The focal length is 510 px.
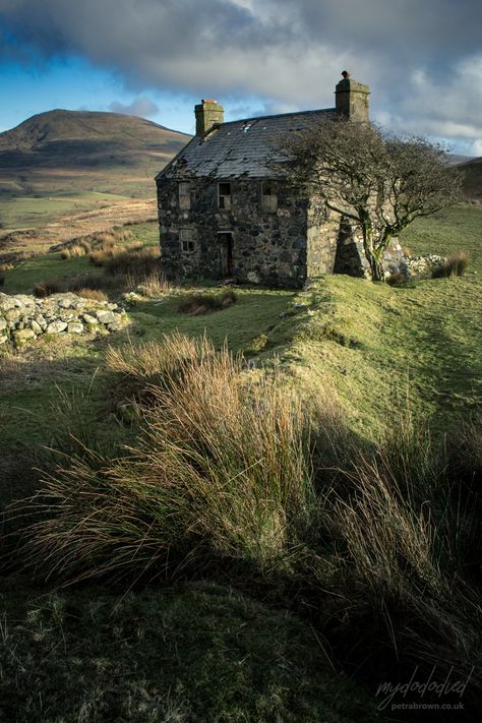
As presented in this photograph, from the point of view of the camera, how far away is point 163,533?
2.93m

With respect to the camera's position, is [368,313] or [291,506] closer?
[291,506]

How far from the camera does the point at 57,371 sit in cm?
769

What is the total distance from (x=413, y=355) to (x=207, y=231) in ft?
38.2

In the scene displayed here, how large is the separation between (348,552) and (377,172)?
474 inches

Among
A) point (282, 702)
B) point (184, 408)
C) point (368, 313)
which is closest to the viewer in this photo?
point (282, 702)

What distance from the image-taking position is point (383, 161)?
12.8 metres

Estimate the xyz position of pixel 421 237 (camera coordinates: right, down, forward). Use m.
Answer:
(7.62, -5.24, 21.33)

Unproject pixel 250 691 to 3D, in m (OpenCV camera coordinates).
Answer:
(0.04, 1.32, 2.02)

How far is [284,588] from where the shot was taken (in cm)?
270

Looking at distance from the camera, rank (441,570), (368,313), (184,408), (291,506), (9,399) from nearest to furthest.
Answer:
(441,570) < (291,506) < (184,408) < (9,399) < (368,313)

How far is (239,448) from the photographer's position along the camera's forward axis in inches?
129

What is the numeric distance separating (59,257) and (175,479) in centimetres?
2338

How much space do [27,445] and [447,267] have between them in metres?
12.3

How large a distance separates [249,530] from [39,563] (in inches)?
51.0

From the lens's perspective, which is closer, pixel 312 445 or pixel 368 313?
pixel 312 445

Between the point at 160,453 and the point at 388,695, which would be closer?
the point at 388,695

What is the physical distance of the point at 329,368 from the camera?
667 centimetres

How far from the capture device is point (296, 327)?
824 centimetres

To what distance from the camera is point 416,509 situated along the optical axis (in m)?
3.18

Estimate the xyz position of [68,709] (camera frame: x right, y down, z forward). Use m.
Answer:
(-0.66, 1.33, 1.93)

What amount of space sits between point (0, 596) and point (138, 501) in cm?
85

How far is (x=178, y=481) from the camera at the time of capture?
122 inches
